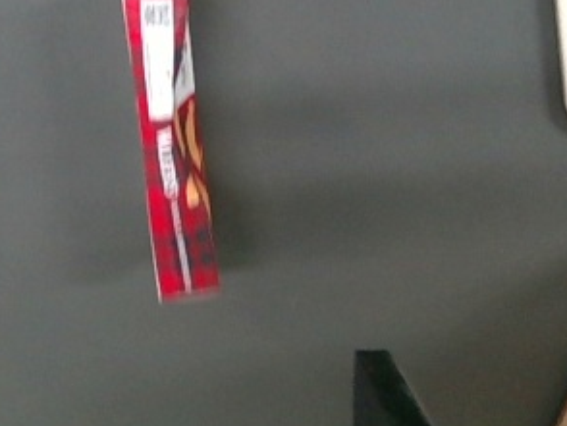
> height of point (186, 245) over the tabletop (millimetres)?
Approx. 102 millimeters.
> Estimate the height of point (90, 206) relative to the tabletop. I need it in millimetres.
Approx. 0 millimeters.
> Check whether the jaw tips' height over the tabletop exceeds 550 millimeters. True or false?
False.
